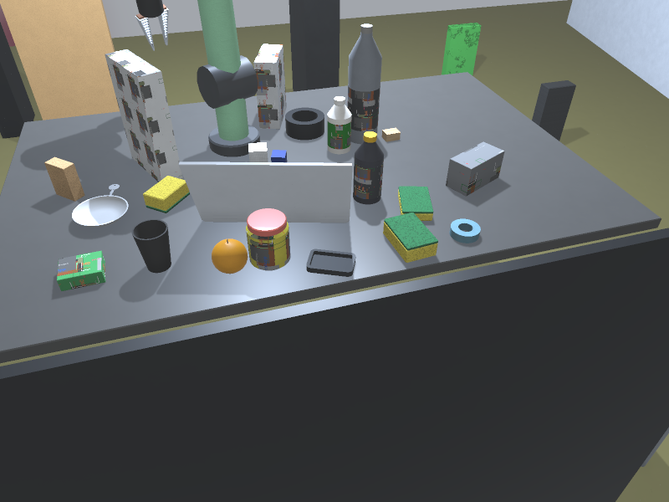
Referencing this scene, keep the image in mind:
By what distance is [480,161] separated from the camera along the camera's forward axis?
4.228ft

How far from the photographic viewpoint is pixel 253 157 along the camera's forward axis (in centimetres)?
140.9

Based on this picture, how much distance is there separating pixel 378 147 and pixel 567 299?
0.546 m

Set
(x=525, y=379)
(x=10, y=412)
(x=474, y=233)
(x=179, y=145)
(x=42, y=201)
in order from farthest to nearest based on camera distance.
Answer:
(x=179, y=145) > (x=42, y=201) > (x=474, y=233) > (x=525, y=379) > (x=10, y=412)

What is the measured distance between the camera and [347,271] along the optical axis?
107.1 centimetres

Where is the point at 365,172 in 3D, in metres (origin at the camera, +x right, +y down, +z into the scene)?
(0.070, -0.180, 1.225)

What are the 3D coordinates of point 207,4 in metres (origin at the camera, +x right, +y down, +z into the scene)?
(-0.295, -0.574, 1.238)

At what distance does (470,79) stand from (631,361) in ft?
3.855

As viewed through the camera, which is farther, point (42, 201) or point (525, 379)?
point (42, 201)

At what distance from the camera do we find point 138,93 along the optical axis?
119.4cm

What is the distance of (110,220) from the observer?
121.5 cm

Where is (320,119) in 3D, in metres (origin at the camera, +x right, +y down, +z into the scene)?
(-0.040, -0.379, 1.529)

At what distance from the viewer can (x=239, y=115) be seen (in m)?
1.414

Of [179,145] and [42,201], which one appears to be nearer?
[42,201]

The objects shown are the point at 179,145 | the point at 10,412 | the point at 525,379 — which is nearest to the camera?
the point at 10,412

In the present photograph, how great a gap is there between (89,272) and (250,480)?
0.501 metres

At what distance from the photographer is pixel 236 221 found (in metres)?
1.216

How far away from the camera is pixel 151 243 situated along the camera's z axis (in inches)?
40.37

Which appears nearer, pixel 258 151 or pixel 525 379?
pixel 525 379

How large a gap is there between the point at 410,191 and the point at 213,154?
0.560 m

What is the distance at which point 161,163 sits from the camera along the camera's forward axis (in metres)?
1.300

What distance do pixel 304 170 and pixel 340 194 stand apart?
11.1cm

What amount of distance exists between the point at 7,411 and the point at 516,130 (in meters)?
1.436
